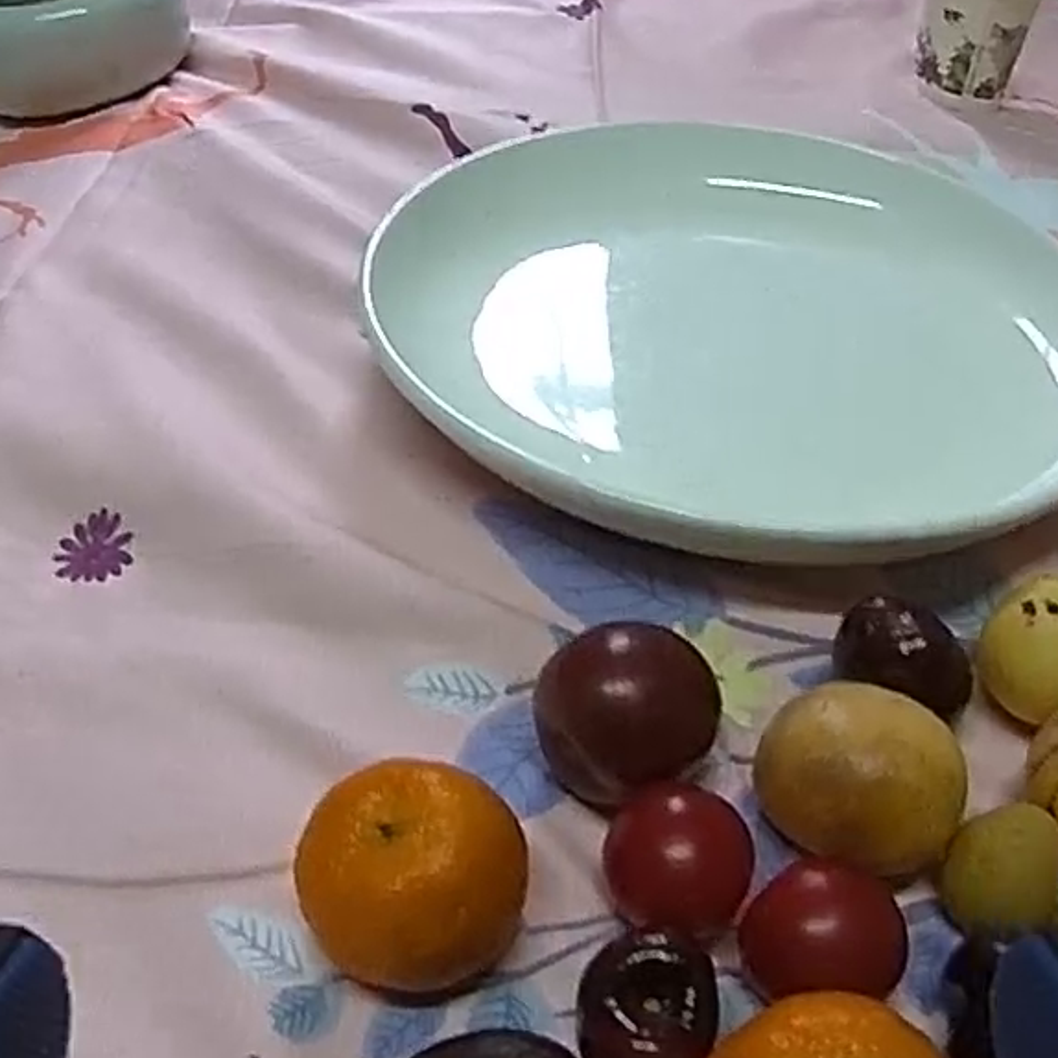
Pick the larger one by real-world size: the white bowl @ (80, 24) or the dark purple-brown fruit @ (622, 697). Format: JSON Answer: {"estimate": "white bowl"}
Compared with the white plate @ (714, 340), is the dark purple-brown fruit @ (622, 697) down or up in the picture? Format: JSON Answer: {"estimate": "down"}
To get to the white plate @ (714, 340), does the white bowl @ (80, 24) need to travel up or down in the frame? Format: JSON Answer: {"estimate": "down"}
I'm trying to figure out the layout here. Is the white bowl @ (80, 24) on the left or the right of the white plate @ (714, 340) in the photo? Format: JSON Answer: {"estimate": "left"}
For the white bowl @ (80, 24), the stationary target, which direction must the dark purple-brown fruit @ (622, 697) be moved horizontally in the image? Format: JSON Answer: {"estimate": "left"}
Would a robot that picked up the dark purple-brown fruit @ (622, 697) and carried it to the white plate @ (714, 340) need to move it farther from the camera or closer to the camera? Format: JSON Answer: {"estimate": "farther"}
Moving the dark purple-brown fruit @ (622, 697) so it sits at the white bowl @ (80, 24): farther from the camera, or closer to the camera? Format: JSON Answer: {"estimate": "farther"}
